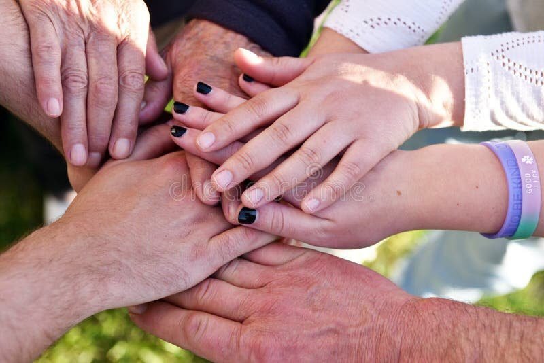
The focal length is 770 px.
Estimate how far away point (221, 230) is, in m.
0.494
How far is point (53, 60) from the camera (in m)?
0.478
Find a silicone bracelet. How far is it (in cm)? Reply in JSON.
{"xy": [527, 189], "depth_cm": 47.0}
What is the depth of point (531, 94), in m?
0.501
